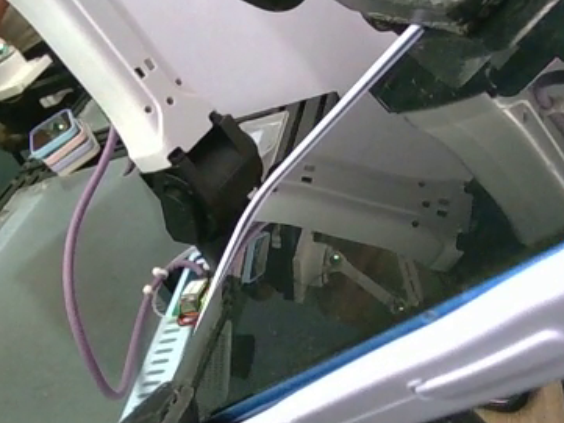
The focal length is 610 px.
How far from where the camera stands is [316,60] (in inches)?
30.05

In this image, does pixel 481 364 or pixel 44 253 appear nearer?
pixel 481 364

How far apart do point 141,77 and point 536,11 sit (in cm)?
39.1

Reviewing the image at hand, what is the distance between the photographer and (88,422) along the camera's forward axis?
50.8 centimetres

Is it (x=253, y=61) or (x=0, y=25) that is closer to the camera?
(x=253, y=61)

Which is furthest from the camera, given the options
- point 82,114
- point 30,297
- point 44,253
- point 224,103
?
point 82,114

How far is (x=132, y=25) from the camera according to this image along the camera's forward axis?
0.44 m

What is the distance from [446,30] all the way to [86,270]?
25.72 inches

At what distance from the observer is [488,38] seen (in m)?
0.09

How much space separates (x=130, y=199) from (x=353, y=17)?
359 millimetres

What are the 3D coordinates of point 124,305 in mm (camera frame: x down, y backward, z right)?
(93, -613, -157)

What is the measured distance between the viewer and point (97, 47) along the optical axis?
1.383 ft

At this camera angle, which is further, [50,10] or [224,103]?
[224,103]

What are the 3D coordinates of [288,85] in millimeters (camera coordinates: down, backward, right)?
(-166, -796, 9)

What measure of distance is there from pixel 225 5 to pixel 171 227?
0.35 meters

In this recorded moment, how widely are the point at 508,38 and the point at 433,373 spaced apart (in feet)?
0.16

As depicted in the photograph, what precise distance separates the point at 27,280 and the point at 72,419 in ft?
0.89

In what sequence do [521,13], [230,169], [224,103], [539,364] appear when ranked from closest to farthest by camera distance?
1. [539,364]
2. [521,13]
3. [230,169]
4. [224,103]

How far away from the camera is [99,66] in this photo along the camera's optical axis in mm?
429

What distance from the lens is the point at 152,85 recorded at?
444 millimetres

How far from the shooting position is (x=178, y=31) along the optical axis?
77.5 cm

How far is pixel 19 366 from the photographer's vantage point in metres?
0.61

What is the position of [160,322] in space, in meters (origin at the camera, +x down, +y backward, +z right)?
(0.102, -0.567, -0.112)
